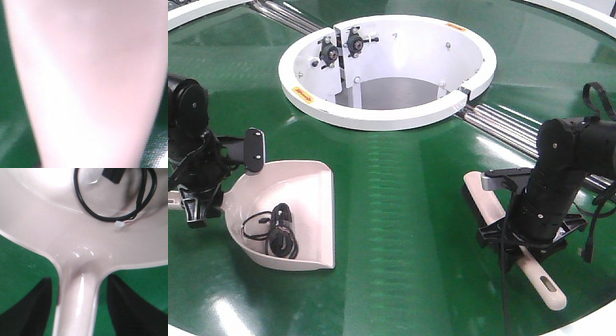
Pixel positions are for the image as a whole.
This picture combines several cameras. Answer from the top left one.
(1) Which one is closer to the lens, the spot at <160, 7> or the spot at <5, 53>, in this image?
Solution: the spot at <160, 7>
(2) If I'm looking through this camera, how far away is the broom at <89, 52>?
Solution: 7.9 cm
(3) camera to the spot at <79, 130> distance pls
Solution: 8.5 cm
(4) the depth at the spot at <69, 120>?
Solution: 8.5 cm
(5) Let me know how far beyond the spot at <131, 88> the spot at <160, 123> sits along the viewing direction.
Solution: 6.8 cm
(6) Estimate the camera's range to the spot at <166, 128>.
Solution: 15.2 cm
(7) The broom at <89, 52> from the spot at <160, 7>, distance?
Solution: 2.0 cm
